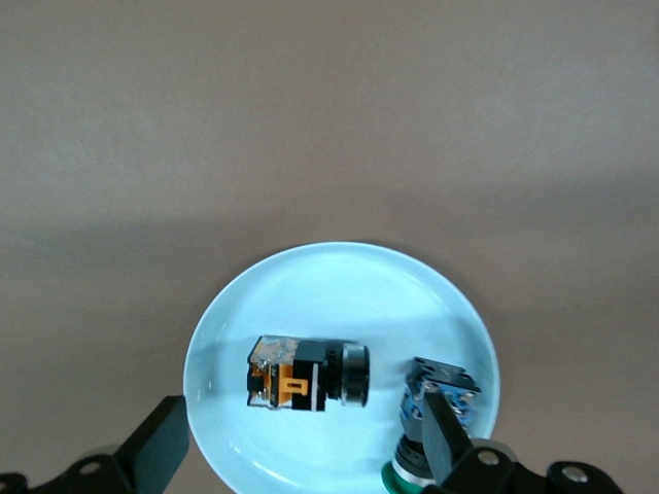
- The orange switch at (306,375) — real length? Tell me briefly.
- My estimate is 6.5 centimetres.
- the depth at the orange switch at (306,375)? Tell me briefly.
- Its depth is about 21.0 centimetres.
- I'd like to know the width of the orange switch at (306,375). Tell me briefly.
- I'd put it at 4.0 centimetres.
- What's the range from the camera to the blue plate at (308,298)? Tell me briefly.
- I'd say 23.8 centimetres.
